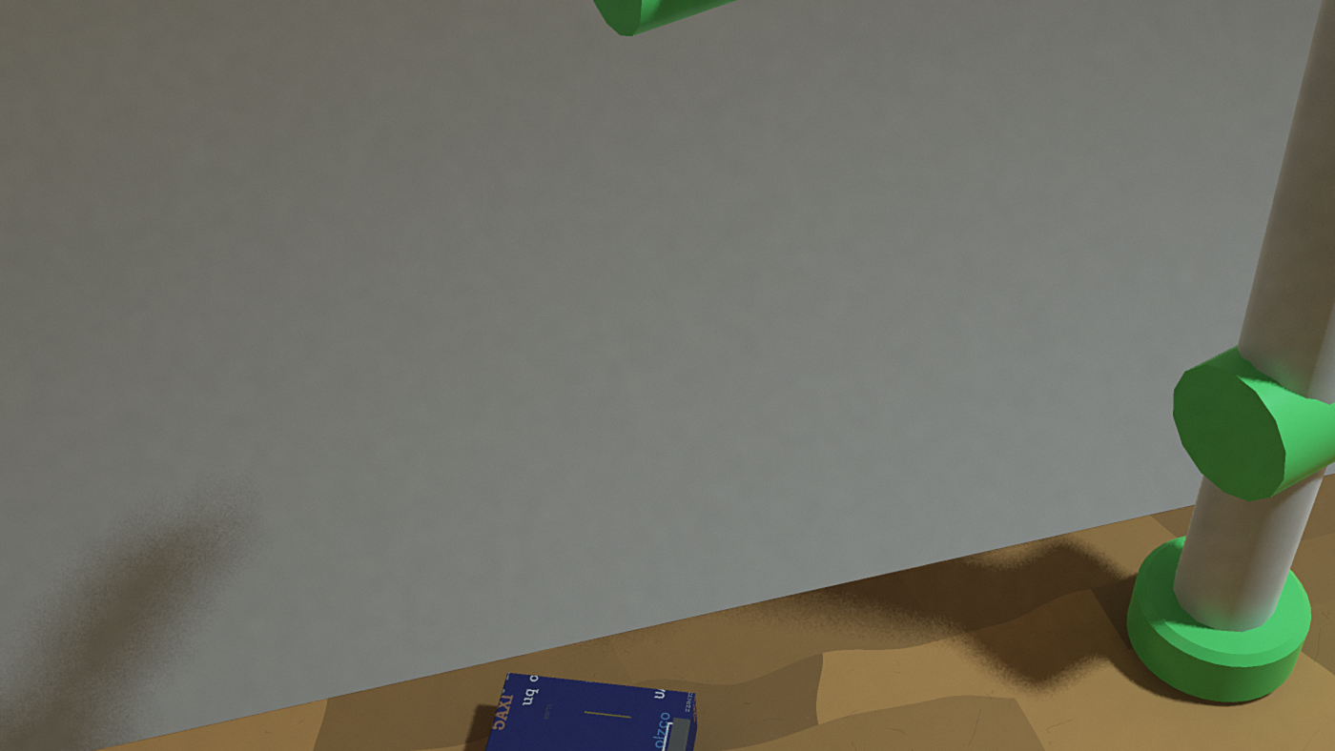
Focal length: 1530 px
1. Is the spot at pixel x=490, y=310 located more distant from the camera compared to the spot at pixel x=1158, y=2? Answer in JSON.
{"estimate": false}
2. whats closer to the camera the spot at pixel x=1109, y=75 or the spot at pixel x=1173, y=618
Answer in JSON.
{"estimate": "spot at pixel x=1173, y=618"}
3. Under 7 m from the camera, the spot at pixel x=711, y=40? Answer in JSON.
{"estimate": true}
